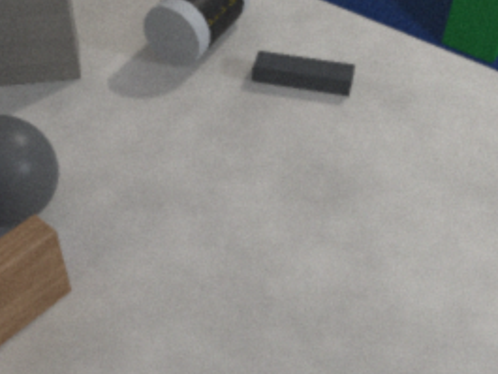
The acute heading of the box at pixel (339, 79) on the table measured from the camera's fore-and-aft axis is 79°.
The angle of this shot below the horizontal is 45°.
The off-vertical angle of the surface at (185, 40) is 0°.
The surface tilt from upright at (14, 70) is 0°.
